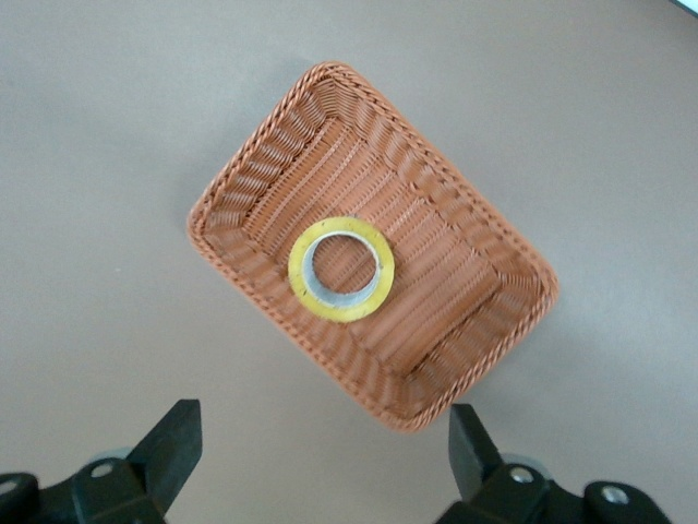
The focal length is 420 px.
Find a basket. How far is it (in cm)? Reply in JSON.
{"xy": [262, 143], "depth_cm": 42.9}
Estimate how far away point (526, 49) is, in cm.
45.4
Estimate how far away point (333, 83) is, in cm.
42.4
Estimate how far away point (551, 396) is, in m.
0.517
